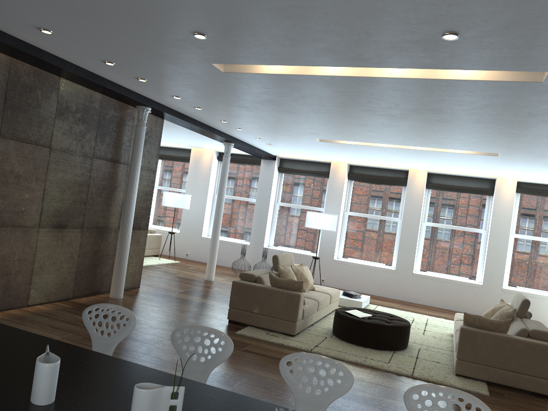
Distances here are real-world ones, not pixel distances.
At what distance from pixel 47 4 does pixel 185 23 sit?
112 centimetres

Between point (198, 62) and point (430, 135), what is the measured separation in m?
3.58

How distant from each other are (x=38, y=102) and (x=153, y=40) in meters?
2.22

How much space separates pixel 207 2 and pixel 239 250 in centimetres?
929

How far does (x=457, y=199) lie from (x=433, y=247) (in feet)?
3.99

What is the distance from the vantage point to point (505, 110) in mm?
4958

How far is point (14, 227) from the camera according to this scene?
18.3 feet

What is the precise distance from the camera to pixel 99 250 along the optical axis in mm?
7013

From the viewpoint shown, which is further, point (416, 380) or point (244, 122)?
point (244, 122)

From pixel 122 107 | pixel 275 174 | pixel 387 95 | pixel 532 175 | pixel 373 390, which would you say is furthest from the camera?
pixel 275 174

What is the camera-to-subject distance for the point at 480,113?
206 inches

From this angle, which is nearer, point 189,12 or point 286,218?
point 189,12

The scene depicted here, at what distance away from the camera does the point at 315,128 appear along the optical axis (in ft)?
24.4

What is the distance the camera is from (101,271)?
7.11 metres

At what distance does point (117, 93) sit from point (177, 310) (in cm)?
315

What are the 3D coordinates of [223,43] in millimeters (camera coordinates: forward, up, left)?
(4124, 1407, 439)

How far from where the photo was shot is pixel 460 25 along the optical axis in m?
3.13

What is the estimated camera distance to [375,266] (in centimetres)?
1102

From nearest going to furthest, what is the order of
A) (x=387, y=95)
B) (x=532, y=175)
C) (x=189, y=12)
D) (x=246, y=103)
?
(x=189, y=12) < (x=387, y=95) < (x=246, y=103) < (x=532, y=175)

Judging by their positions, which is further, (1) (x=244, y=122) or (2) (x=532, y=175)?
(2) (x=532, y=175)

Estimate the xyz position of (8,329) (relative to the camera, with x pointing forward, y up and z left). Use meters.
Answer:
(2.71, -0.71, 1.52)

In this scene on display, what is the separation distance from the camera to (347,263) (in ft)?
36.9

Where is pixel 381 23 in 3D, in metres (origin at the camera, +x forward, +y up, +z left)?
(3.27, 1.25, -0.74)
